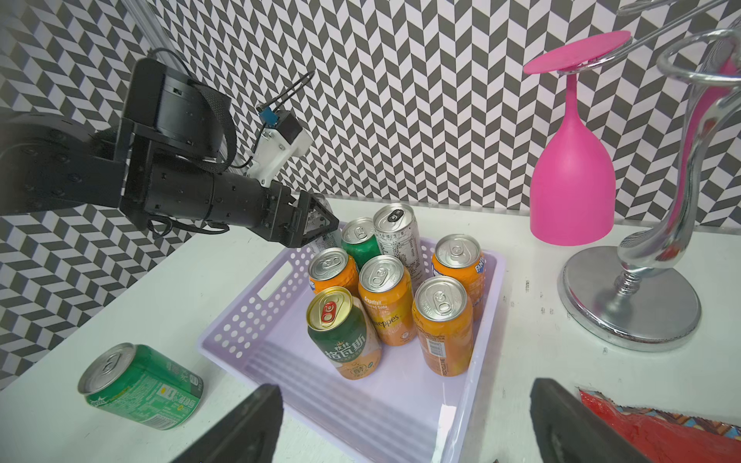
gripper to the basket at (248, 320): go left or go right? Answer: left
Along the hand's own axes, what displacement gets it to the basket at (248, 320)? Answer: left: 222 mm; down: 191 mm; forward: 240 mm
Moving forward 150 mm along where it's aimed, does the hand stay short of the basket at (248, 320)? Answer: yes
